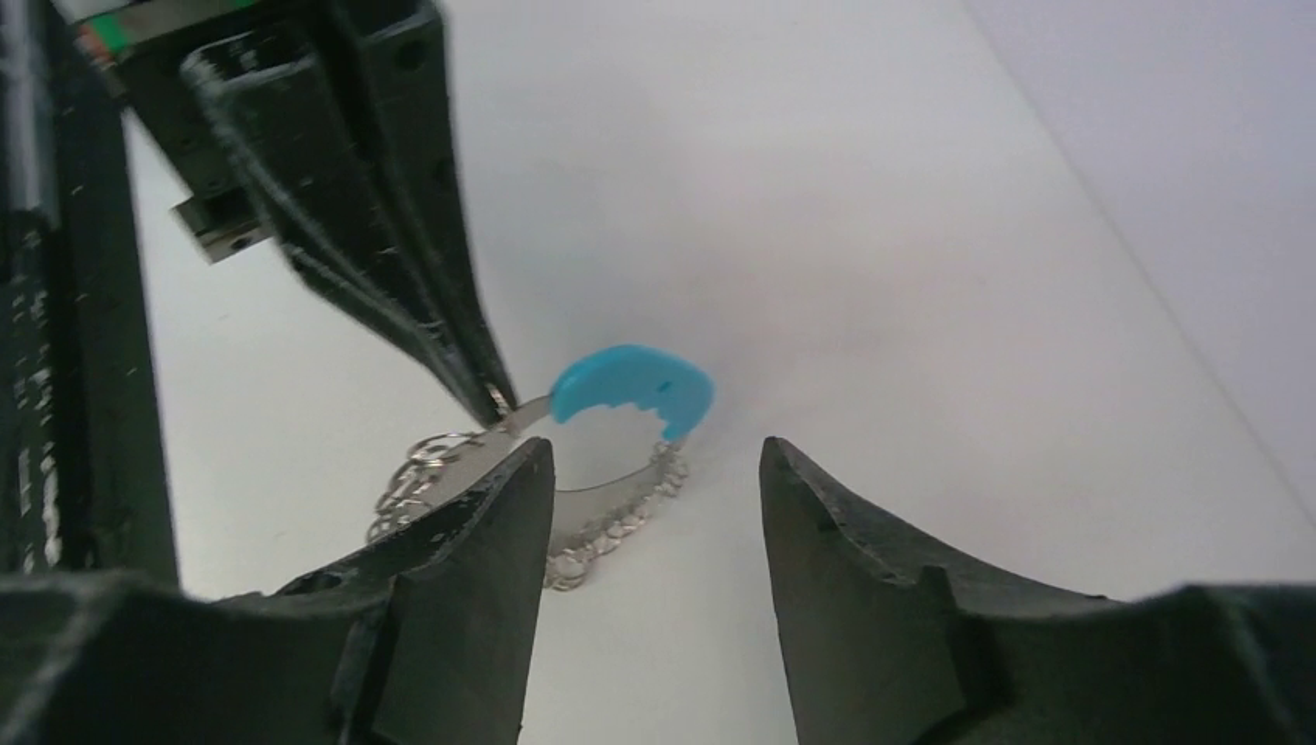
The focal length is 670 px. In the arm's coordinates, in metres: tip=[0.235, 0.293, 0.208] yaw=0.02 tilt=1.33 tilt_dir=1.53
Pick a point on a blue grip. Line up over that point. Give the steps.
Blue grip: at (641, 376)
Spot straight below the gripper: (556, 576)
Offset right in the image ≈ 0.020 m
Offset up in the image ≈ 0.067 m
Image right, in the arm's axes = (cos(yaw), sin(yaw)) = (cos(0.02), sin(0.02)) = (1.000, 0.020)
Image up, in the arm's axes = (-sin(yaw), cos(yaw)) = (-0.020, 1.000)
Move = offset right × image right + offset up × image up = 0.020 × (1.000, 0.020) + 0.067 × (-0.020, 1.000) = (0.019, 0.067) m
Target = tip + move = (0.235, 0.293) + (0.019, 0.067) = (0.254, 0.360) m
Length of the move = √(0.019² + 0.067²) = 0.070 m
Lined up before the move (within 0.02 m)? 0.070 ≥ 0.02, so no
